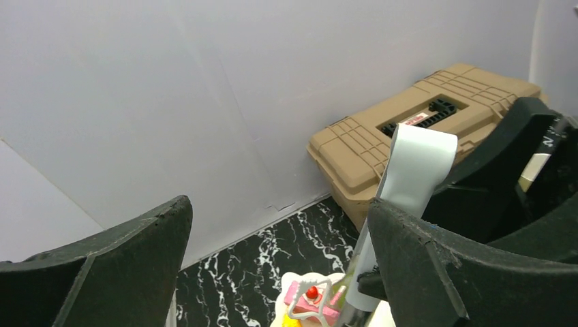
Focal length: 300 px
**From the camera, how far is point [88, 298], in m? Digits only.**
0.070

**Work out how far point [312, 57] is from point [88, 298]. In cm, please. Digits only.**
65.5

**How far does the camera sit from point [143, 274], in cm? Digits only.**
9.8

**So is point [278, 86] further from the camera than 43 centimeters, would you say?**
yes

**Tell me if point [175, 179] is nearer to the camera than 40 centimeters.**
no

